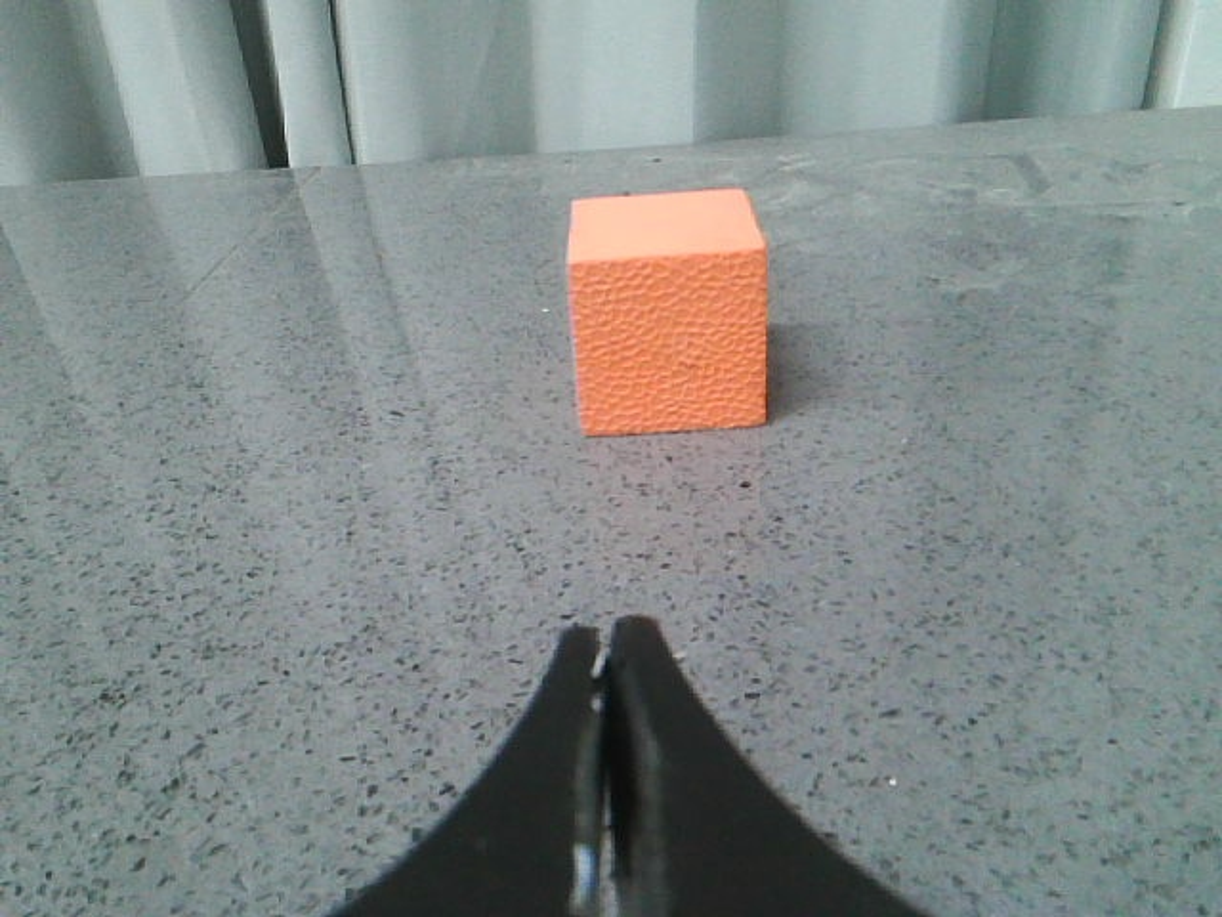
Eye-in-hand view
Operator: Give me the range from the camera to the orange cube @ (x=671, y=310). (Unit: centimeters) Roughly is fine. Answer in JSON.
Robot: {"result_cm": 28}
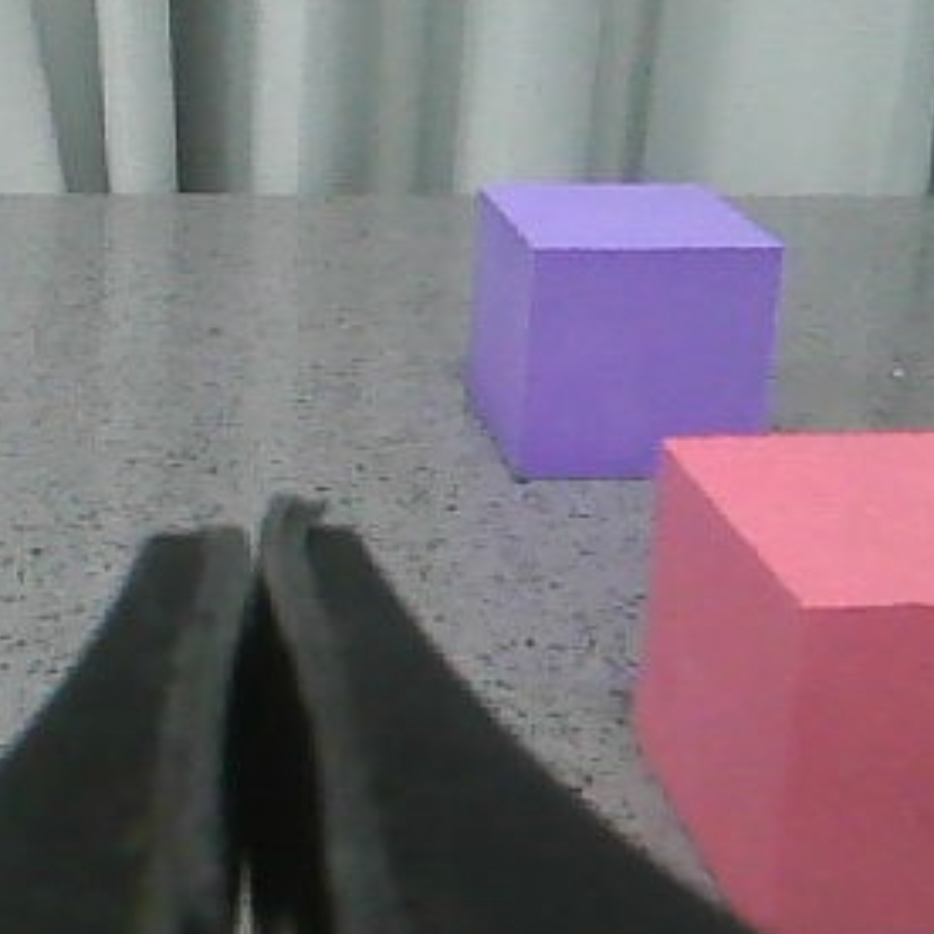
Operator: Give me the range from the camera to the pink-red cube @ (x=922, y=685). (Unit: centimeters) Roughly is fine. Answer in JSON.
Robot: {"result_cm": 24}
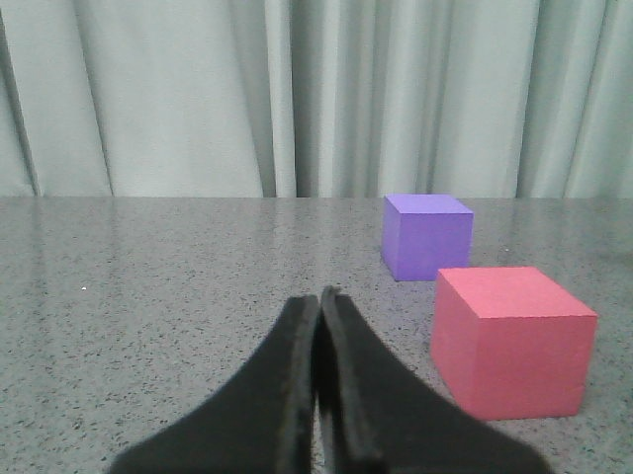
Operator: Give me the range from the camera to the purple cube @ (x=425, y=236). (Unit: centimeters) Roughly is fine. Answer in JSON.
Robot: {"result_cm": 40}
